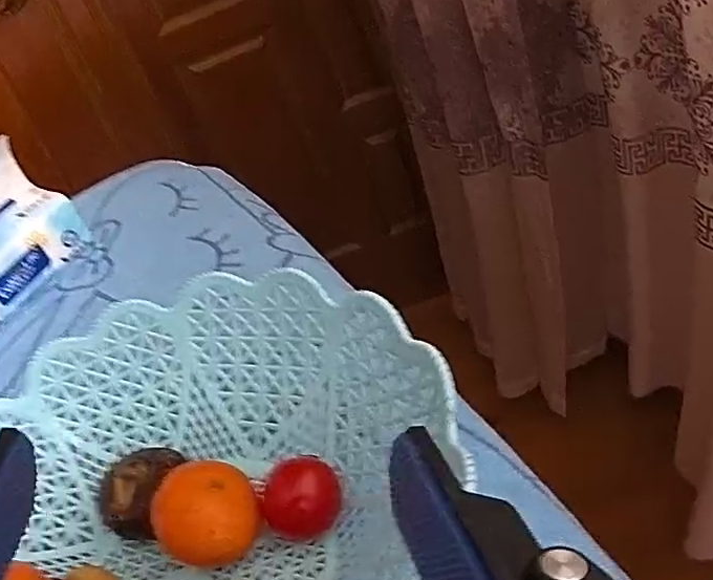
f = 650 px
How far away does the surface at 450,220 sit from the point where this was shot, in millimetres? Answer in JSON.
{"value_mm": 1018}
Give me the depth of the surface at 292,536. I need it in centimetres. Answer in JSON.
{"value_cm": 21.2}
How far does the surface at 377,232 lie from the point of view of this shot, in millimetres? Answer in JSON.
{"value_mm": 1315}
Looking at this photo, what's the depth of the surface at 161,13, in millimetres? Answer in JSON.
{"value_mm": 1004}
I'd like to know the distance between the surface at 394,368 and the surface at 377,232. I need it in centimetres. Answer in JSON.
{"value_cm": 110.8}
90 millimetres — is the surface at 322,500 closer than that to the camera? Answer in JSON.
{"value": false}
